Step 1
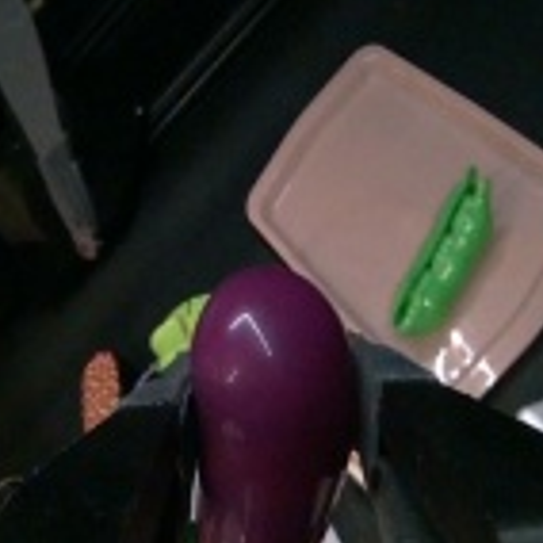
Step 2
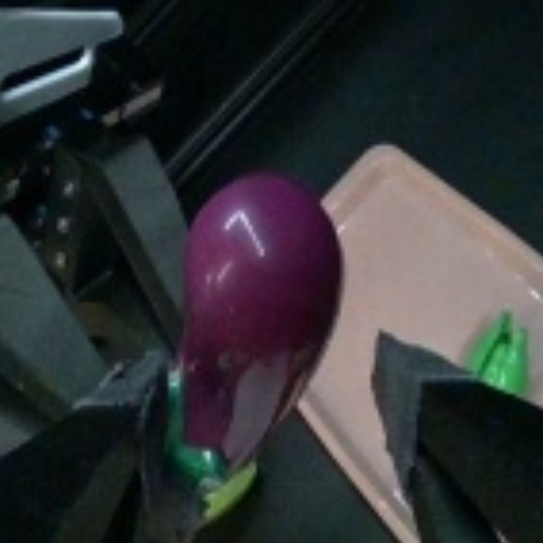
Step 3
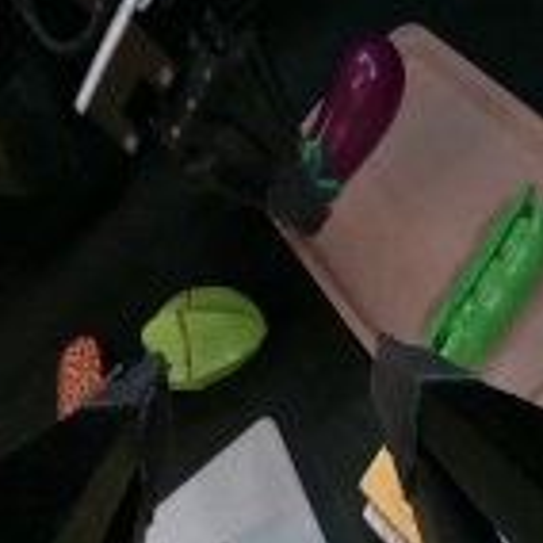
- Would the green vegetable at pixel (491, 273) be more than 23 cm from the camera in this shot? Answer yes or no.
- yes
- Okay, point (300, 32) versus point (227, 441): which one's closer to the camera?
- point (227, 441)
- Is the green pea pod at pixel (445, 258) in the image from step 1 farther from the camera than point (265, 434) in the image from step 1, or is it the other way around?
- the green pea pod at pixel (445, 258) in the image from step 1
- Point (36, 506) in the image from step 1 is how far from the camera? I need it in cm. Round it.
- 8 cm
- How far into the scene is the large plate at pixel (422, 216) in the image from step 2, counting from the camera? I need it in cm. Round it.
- 41 cm
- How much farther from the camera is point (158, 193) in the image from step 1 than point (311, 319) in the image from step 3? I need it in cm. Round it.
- 17 cm
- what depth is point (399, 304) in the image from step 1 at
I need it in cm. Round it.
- 38 cm
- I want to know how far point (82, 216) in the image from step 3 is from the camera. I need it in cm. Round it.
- 49 cm
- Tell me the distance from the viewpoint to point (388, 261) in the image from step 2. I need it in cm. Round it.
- 41 cm
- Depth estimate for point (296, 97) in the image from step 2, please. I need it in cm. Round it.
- 51 cm
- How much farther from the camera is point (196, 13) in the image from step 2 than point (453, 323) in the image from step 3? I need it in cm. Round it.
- 28 cm
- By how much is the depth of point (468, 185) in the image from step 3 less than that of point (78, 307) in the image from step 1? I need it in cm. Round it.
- 15 cm
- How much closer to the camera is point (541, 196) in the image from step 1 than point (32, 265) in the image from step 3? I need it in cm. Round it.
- 10 cm
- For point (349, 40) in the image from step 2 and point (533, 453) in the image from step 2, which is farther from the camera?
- point (349, 40) in the image from step 2
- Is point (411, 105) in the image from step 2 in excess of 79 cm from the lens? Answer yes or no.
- no
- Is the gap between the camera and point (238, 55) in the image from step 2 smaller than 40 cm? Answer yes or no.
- no
